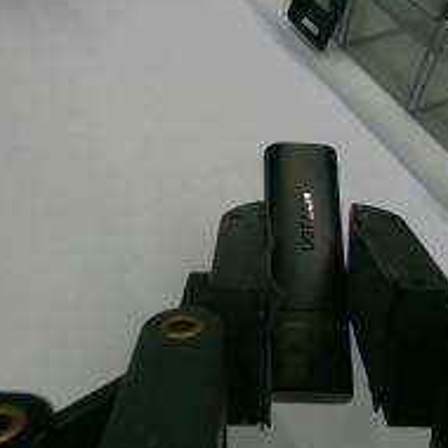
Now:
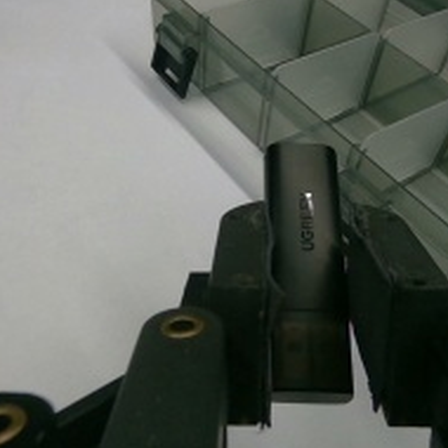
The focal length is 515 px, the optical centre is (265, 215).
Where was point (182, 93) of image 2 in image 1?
[321, 46]
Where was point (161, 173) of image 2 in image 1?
[303, 128]
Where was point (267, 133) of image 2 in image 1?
[423, 91]
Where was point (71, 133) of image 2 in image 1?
[207, 80]
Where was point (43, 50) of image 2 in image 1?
out of view
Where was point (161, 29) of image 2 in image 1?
out of view
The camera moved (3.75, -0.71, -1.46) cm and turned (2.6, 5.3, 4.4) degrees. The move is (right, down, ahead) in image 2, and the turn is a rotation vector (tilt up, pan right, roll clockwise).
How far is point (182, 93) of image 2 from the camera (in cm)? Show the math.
In image 1: (321, 46)
Lens distortion: small
Corrected for the turn = (321, 46) rotated by (-2.6, -5.3, -4.4) degrees = (261, 70)
Shift in x = 261 - 182 = 79 px
Pixels from centre = 261 - 265 = -4 px
Depth = (focal length × move right - pixels from centre × move ahead) / shift = (515 × 3.75 - (-4) × (-1.46)) / 79 = (1931.25 - 5.84) / 79 = 1925.41 / 79 = 24.4 cm
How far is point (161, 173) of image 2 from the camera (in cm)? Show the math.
In image 1: (303, 128)
Lens distortion: small
Corrected for the turn = (303, 128) rotated by (-2.6, -5.3, -4.4) degrees = (249, 151)
Shift in x = 249 - 161 = 88 px
Pixels from centre = 249 - 265 = -16 px
Depth = (focal length × move right - pixels from centre × move ahead) / shift = (515 × 3.75 - (-16) × (-1.46)) / 88 = (1931.25 - 23.36) / 88 = 1907.89 / 88 = 21.7 cm
